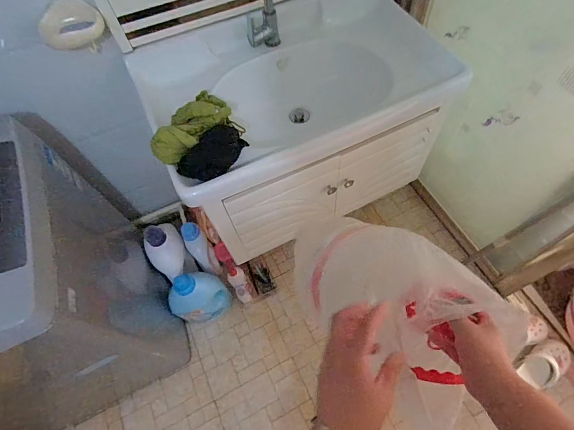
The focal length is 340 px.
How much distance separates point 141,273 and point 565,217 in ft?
4.355

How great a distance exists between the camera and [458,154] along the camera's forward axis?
1181mm

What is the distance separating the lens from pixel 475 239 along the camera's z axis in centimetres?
130.1

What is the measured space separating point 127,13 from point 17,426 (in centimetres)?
129.4

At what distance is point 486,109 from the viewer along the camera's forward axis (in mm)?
991

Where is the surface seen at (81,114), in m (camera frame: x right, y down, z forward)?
(-0.614, -0.305, 1.075)

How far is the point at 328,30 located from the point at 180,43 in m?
0.448

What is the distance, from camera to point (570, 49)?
722 mm

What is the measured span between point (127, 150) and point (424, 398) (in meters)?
1.362

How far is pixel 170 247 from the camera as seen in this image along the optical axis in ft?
4.046

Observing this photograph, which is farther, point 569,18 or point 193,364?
point 193,364

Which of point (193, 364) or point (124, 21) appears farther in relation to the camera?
point (193, 364)

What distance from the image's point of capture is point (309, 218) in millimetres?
1160

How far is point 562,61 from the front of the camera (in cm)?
74.9

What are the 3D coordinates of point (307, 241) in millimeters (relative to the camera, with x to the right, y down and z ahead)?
(74, 91, 1195)

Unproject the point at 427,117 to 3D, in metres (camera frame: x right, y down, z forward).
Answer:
(0.419, -0.291, 0.984)

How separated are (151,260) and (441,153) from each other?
111.3cm

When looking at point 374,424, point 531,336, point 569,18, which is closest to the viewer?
point 374,424

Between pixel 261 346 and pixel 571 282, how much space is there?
119.7 centimetres

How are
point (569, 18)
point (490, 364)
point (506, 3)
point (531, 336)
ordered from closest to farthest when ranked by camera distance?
1. point (490, 364)
2. point (569, 18)
3. point (506, 3)
4. point (531, 336)

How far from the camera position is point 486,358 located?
366 mm

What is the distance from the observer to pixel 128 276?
119.8 centimetres
